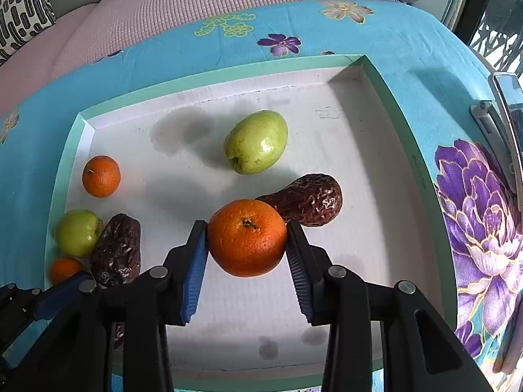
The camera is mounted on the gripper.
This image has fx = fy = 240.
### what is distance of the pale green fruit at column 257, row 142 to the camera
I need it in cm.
Depth: 14.8 centimeters.

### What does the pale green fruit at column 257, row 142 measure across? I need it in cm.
Around 4.6 centimeters across.

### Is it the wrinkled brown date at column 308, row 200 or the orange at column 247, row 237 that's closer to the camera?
The orange is the nearer one.

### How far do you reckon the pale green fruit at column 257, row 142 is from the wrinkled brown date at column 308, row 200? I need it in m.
About 0.047 meters.

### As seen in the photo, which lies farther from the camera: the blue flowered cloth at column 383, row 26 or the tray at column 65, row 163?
The blue flowered cloth.

